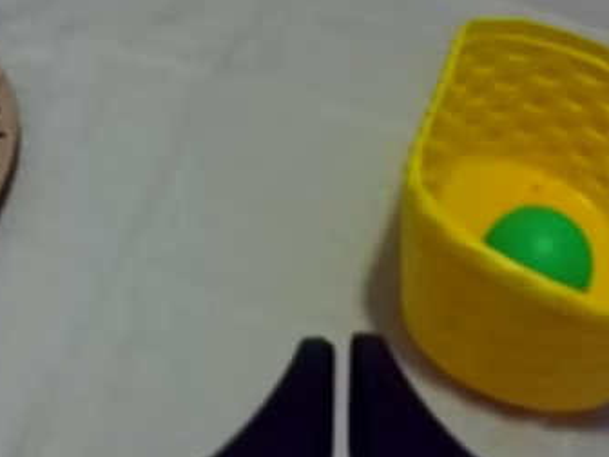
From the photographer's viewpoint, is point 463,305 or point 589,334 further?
point 463,305

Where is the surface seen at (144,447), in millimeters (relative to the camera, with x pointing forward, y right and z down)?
(292, -71, 95)

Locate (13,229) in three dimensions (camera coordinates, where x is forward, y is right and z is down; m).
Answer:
(0.356, -0.156, 0.002)

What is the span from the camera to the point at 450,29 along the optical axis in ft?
1.89

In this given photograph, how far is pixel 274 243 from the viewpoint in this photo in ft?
1.26

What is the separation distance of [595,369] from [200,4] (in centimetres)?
39.9

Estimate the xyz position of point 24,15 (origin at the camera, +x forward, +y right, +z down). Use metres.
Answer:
(0.484, -0.213, -0.157)

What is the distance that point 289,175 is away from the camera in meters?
0.42

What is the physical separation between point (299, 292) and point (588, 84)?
8.93 inches

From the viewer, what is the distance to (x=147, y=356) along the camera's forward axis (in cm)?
32.4

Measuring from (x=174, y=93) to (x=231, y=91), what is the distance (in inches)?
1.52

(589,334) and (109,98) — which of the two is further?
(109,98)

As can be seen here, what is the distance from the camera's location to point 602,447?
33.2 centimetres

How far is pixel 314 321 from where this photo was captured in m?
0.35

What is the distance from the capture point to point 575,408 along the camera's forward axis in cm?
32.5

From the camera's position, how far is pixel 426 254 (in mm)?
290

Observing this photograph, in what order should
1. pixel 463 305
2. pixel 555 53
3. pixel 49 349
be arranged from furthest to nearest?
pixel 555 53, pixel 49 349, pixel 463 305

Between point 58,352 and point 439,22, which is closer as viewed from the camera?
point 58,352

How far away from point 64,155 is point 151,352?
143 mm

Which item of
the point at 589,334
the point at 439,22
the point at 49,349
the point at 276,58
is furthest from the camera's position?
the point at 439,22

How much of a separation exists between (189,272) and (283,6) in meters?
0.28

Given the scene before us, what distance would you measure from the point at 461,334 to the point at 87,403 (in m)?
0.17

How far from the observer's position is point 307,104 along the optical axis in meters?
0.47
